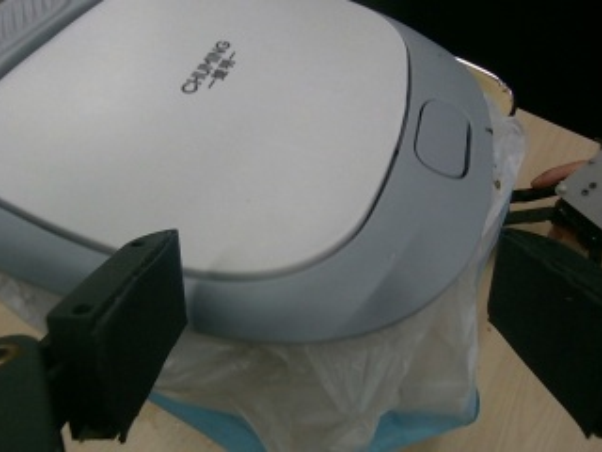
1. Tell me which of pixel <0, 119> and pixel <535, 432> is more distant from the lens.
I'd go with pixel <535, 432>.
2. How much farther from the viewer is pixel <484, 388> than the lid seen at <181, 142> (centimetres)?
Just about 20.0 cm.
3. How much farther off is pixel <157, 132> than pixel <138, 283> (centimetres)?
Looks like 7.3 cm.
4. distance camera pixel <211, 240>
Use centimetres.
That's 12.4 cm.
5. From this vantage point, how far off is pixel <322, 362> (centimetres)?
About 12.1 cm.
